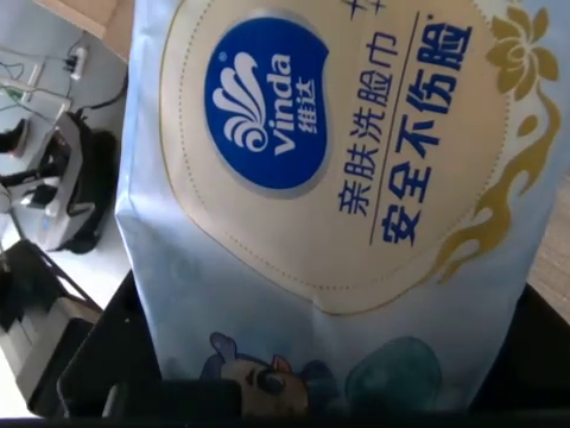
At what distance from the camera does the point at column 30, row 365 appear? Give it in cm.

Roughly 51.1 cm.

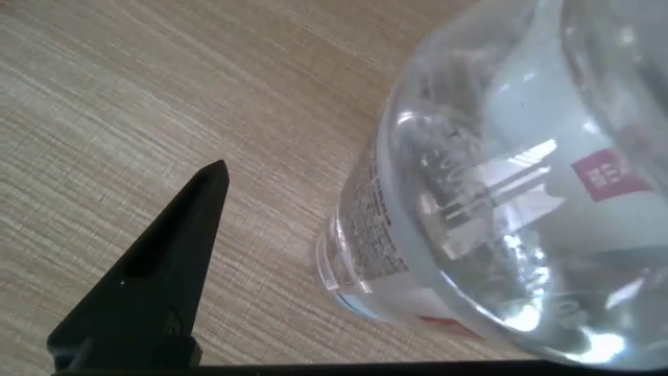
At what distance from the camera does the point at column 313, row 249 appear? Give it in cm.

Roughly 19.3 cm.

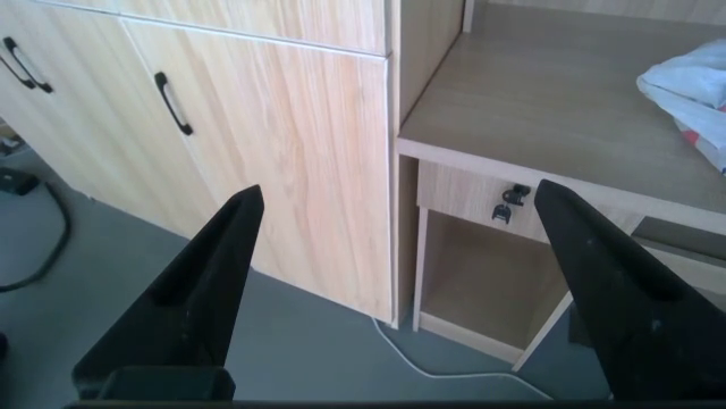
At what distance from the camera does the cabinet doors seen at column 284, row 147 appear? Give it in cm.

Roughly 59.5 cm.

